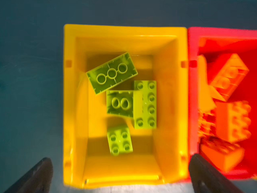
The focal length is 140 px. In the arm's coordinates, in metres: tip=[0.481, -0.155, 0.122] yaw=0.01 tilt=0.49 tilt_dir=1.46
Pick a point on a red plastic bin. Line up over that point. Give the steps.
Red plastic bin: at (241, 33)
Where the gripper would land: (112, 119)
Error right in the picture ≈ 0.136 m
Error up in the picture ≈ 0.102 m
Picture right, in the arm's axes = (cos(yaw), sin(yaw)) = (cos(0.01), sin(0.01)) = (1.000, 0.010)
Picture up, in the arm's axes = (-sin(yaw), cos(yaw)) = (-0.010, 1.000)
Move = error right × picture right + error up × picture up = 0.136 × (1.000, 0.010) + 0.102 × (-0.010, 1.000) = (0.135, 0.103) m
Target = tip + move = (0.481, -0.155) + (0.135, 0.103) = (0.616, -0.052) m
Distance to move = √(0.135² + 0.103²) = 0.170 m
Lined up already (within 0.02 m)? 0.170 ≥ 0.02, so no
